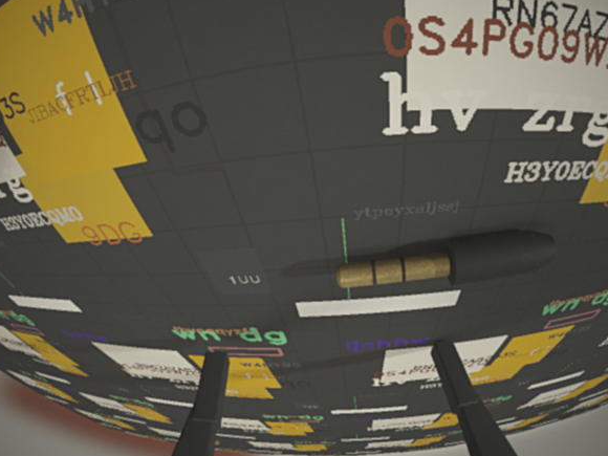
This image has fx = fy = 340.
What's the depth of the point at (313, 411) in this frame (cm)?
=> 22.4
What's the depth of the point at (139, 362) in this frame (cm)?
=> 17.1
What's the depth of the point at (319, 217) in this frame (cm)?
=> 8.1
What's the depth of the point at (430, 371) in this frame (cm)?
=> 16.0
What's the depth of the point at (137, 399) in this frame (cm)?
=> 25.6
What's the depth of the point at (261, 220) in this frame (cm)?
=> 8.3
